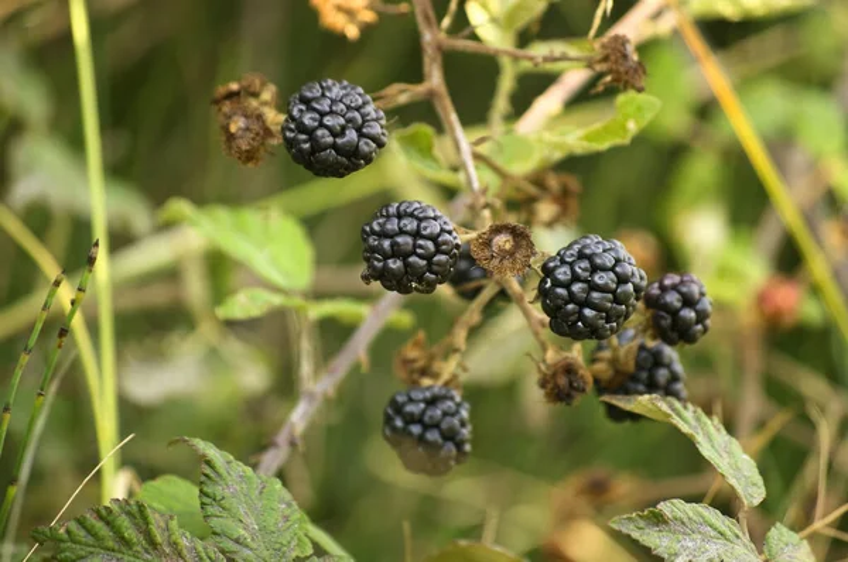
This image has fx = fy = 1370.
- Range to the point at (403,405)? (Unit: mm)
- Estimated at 224 mm.
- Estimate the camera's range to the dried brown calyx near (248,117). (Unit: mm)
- 221 mm or so.
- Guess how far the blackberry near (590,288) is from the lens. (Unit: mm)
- The blackberry near (590,288) sits about 200 mm away.
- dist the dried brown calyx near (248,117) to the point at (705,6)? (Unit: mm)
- Just about 111 mm.
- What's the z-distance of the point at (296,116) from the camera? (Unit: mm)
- Roughly 210 mm.
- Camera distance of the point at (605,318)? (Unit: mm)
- Its depth is about 202 mm.
